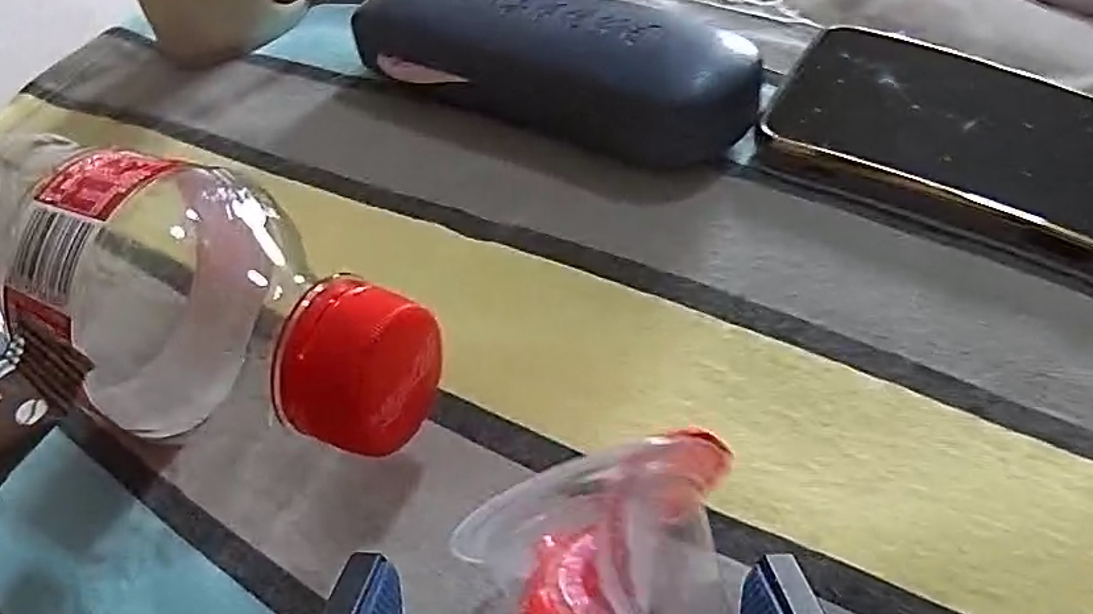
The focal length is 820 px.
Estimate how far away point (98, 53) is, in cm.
34.5
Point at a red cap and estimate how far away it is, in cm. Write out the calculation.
Position in the image: (359, 360)
Edge pixels: (328, 443), (389, 290)
Size in pixels = √((389 - 328)² + (443 - 290)²) = 165 px
True size ≈ 2.9 cm
Depth = focal length · true size / size in pixels = 820 · 2.9 / 165 = 14.4 cm
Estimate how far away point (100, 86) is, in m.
0.32
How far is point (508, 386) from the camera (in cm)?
17.3
